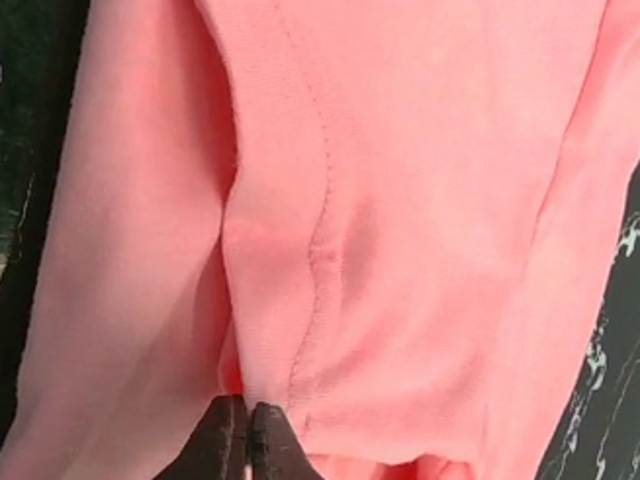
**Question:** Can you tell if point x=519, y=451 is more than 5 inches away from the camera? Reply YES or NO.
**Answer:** YES

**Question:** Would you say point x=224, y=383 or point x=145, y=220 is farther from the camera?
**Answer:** point x=224, y=383

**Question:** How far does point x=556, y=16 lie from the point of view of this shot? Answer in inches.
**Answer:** approximately 8.3 inches

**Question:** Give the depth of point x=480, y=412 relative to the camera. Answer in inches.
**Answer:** approximately 7.9 inches

